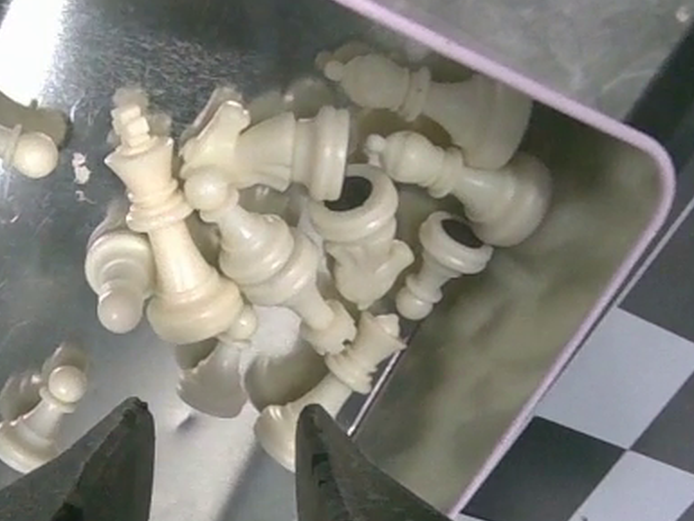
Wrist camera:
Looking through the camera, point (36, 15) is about 13.7 cm away.
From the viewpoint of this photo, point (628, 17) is 17.0 cm away.
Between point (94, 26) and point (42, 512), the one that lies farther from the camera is point (94, 26).
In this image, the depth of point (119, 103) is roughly 14.6 cm.
